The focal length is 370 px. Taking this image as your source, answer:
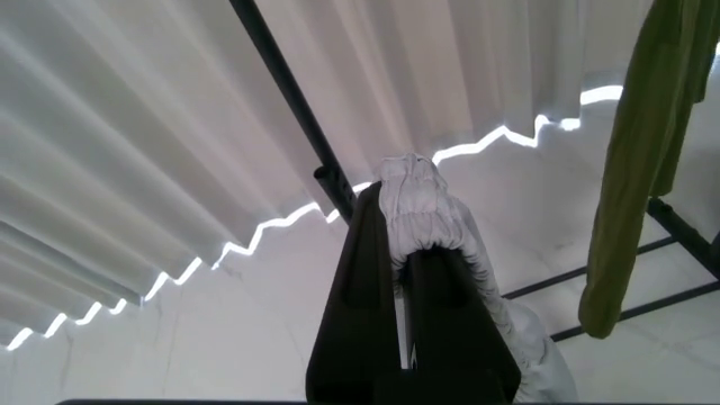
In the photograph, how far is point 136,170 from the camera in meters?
1.197

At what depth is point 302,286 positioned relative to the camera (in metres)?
1.302

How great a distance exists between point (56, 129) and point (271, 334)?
89.3cm

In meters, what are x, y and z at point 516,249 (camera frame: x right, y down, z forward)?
(0.490, 0.143, 1.106)

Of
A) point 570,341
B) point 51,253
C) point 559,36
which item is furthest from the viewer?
point 51,253

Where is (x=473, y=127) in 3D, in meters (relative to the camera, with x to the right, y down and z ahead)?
(0.441, -0.282, 1.373)

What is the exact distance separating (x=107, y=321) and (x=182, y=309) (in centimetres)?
40.2

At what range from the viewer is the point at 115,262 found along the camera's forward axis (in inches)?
55.37

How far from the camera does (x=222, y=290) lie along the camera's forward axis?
1423 mm

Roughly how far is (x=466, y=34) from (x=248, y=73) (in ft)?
2.210

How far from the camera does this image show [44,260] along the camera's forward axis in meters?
1.299

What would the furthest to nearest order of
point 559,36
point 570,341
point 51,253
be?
point 51,253
point 559,36
point 570,341

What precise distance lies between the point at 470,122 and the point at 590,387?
905mm

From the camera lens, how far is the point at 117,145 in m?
1.125

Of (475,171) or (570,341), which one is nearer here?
(570,341)

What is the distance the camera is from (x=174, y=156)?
1.221 metres

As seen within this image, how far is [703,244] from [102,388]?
1945 mm

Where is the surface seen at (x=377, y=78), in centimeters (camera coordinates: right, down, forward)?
(6.9, -39.9, 117.1)

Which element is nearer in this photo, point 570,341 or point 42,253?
point 570,341

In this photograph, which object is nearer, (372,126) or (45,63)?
(45,63)

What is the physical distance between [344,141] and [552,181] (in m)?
0.723

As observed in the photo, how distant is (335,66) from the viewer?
1.127 m

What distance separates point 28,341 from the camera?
1.632 m
